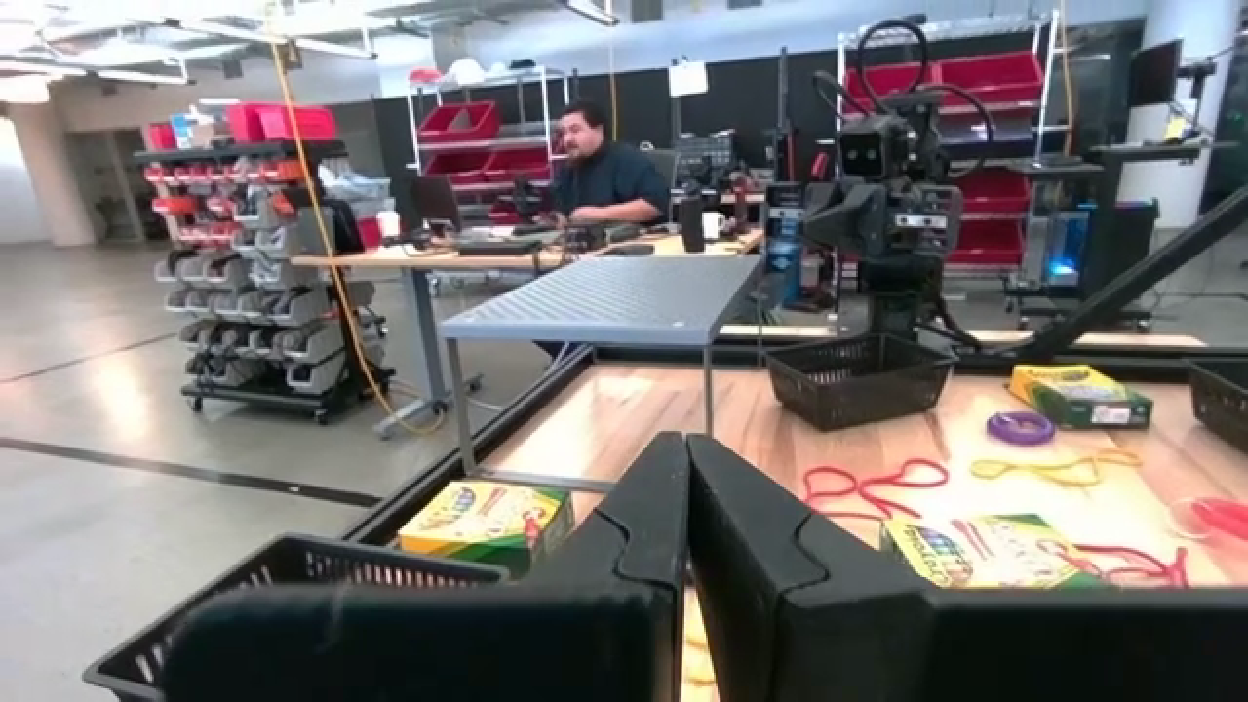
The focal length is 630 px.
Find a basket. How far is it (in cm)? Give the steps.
Position in the image: (864, 379)
Edges: (774, 394), (953, 364)
Size in the image = √((953 − 774)² + (394 − 364)²) = 181 px
Actual size ≈ 17.0 cm
Depth = focal length × actual size ÷ size in the image = 630 × 17.0 ÷ 181 = 59.2 cm
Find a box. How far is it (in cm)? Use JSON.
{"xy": [492, 523], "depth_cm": 41.6}
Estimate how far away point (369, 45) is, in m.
4.539
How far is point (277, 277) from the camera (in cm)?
258.0
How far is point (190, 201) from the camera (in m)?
2.841
